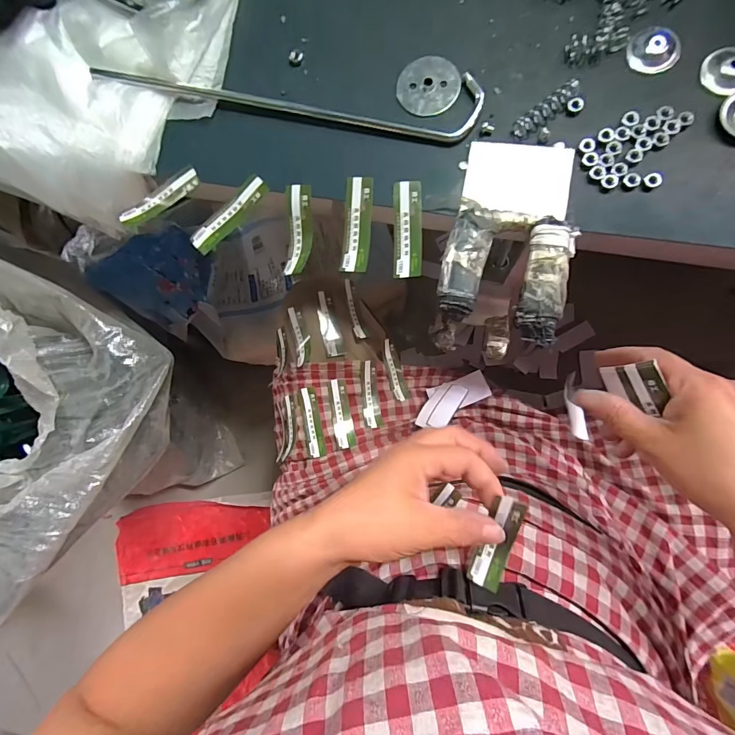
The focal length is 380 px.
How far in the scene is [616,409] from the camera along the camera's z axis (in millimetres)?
250

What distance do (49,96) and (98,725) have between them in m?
0.463

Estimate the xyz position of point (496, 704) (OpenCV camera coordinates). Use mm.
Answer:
(49, 128, 145)

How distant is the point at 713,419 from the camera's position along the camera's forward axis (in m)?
0.210

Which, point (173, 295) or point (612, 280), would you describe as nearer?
point (173, 295)

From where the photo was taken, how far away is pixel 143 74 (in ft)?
1.047

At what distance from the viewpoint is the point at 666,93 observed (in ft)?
0.870

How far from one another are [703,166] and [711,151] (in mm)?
12

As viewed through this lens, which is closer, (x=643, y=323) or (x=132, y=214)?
(x=132, y=214)

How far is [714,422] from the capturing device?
21.0 cm

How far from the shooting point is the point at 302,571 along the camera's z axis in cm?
22.6

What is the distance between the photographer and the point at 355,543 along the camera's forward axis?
221 millimetres

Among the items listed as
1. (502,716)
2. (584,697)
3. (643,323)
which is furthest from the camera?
(643,323)

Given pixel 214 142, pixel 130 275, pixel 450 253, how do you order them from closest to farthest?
pixel 450 253
pixel 214 142
pixel 130 275

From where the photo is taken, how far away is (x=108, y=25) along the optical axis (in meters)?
0.321

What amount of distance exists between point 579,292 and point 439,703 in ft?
3.418

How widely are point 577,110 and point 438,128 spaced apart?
97 mm

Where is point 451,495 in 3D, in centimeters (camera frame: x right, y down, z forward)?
(6.6, 10.1, 30.1)

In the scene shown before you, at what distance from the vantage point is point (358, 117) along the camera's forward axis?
0.980 feet

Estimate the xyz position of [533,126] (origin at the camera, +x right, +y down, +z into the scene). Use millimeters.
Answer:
(120, -174, 275)

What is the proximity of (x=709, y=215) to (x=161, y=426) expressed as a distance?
1.987 ft

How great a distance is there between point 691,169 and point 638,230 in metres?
0.052

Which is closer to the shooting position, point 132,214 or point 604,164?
point 604,164
